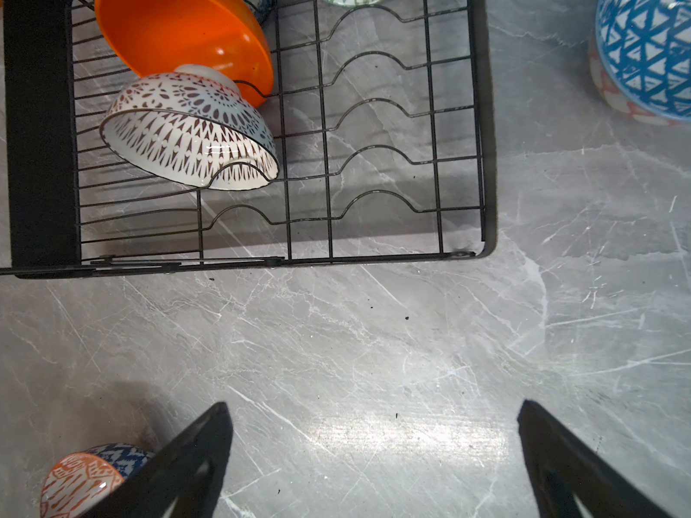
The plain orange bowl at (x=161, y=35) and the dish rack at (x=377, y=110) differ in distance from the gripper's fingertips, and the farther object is the plain orange bowl.
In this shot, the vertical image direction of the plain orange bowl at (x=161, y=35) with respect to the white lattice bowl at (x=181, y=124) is up.
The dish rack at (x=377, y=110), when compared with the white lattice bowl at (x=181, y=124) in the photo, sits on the right.
